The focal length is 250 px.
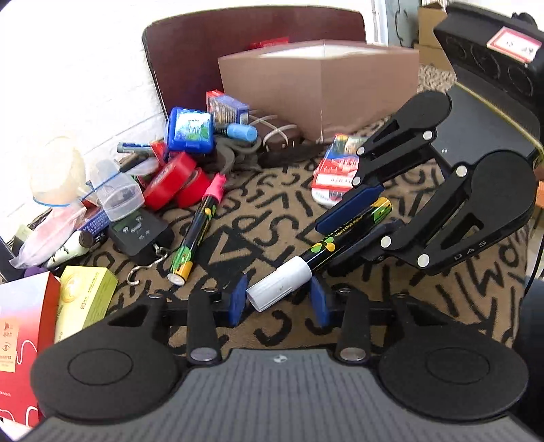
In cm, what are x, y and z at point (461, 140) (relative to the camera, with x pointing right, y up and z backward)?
(9.3, 4.6, -10.5)

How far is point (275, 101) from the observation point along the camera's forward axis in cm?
31.6

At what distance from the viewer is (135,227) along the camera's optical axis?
21.4 cm

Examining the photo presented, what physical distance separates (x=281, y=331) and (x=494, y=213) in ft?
0.44

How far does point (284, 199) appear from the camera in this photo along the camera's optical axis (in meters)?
0.25

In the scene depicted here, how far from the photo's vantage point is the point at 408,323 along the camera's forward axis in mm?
75

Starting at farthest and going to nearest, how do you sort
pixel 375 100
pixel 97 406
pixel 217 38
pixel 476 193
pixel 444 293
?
pixel 217 38, pixel 375 100, pixel 444 293, pixel 476 193, pixel 97 406

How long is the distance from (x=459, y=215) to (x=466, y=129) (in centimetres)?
4.9

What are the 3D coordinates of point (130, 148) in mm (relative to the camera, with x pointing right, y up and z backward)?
(-210, 115, -310)

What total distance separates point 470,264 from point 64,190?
0.41m

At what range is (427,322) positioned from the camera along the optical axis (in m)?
0.08

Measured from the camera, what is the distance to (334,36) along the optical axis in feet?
1.89

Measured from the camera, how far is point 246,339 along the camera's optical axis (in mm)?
151

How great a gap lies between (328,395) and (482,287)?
16.2 cm

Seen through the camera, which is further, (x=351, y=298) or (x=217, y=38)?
(x=217, y=38)

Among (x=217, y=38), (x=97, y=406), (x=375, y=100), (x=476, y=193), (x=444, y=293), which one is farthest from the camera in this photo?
(x=217, y=38)

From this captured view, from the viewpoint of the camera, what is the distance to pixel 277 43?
476 mm

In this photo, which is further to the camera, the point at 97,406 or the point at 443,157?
the point at 443,157

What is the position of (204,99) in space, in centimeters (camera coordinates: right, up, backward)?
(-15.4, 26.7, -47.0)

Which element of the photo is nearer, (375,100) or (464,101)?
(464,101)

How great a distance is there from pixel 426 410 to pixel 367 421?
0.01 metres

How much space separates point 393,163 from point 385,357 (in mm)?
119

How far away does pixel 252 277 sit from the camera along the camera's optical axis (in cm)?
18.5
